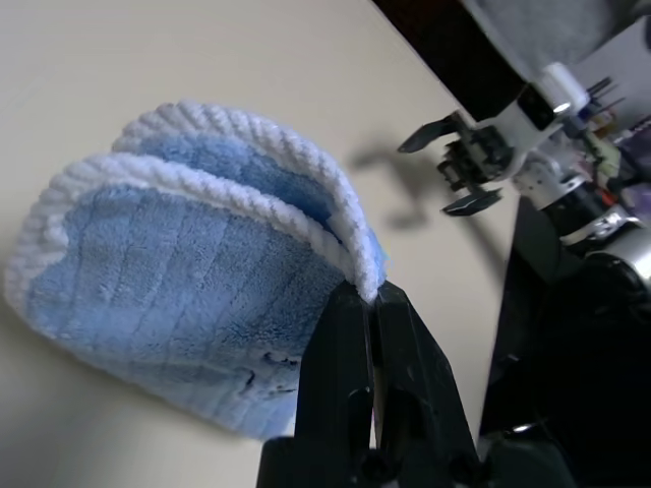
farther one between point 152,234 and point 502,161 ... point 502,161
